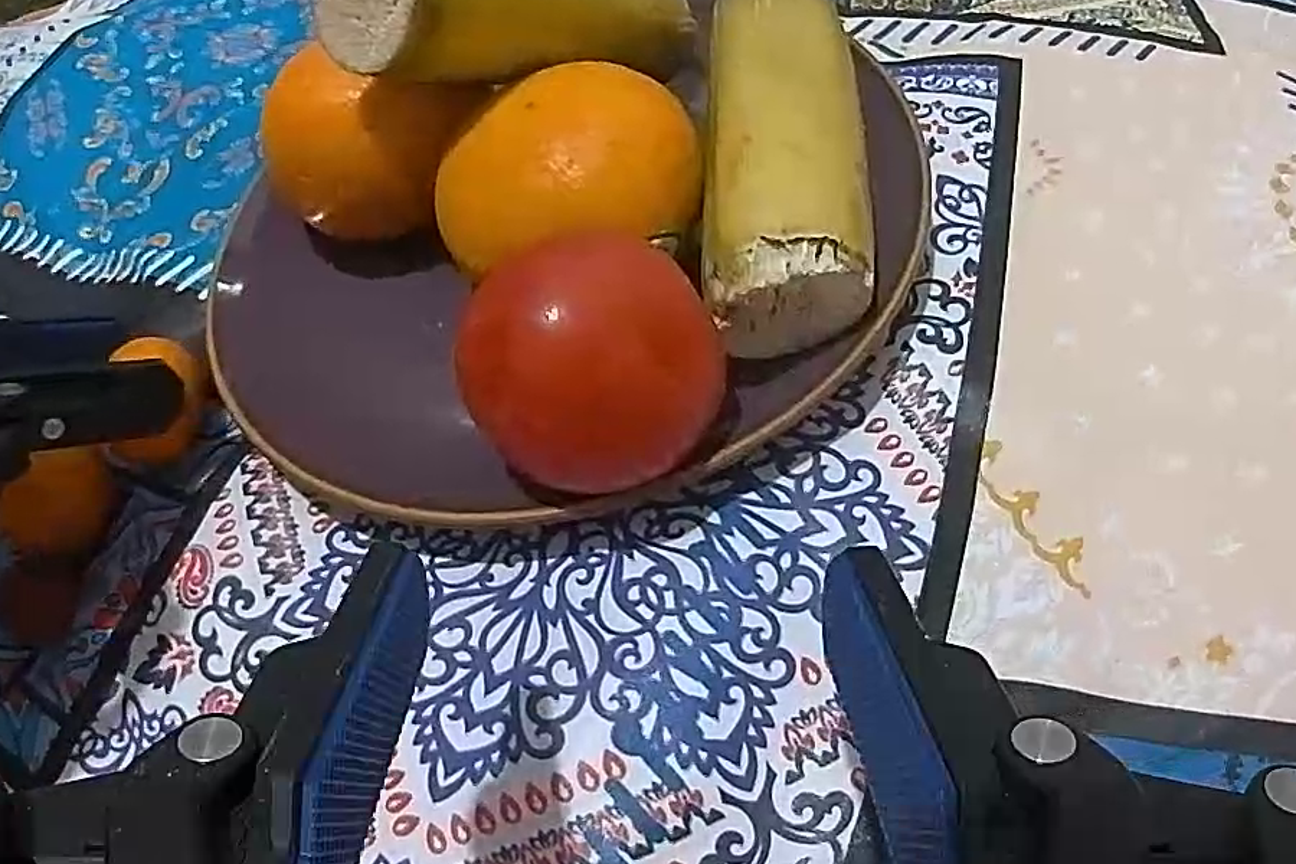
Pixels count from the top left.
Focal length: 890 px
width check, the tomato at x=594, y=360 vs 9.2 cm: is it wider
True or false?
false
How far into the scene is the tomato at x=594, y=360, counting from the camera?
15.2 cm
